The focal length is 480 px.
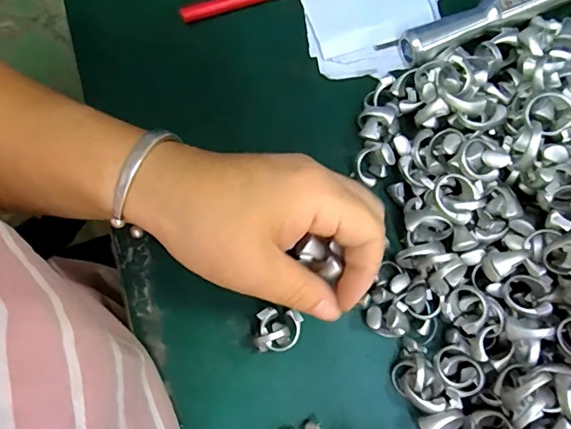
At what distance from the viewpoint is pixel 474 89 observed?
26.6cm

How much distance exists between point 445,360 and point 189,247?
0.16 m

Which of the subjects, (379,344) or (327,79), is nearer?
(379,344)

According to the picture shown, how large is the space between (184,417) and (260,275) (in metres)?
0.12

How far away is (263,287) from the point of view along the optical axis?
21.1cm

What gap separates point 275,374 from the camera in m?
0.28

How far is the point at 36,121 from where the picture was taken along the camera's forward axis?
0.720ft

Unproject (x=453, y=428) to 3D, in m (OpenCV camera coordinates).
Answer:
(0.093, 0.119, 0.267)

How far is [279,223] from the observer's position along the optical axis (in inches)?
7.92

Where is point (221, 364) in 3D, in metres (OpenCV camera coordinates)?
(-0.037, 0.087, 0.279)

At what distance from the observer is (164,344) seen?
0.28m

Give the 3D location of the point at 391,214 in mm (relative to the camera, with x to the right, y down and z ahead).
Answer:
(64, 0, 291)

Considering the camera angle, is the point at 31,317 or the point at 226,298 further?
the point at 226,298

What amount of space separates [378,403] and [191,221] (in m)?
0.16

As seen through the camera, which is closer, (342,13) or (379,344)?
(379,344)

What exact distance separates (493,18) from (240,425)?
28.6cm

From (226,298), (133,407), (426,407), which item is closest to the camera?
(133,407)

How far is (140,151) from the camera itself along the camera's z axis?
0.21 meters

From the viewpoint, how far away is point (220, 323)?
11.16 inches

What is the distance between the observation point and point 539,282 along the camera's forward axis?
25.0 cm

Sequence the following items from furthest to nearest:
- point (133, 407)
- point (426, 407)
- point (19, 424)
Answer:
point (426, 407), point (133, 407), point (19, 424)

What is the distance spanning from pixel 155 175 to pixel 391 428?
0.20m

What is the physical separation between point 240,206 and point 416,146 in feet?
0.43
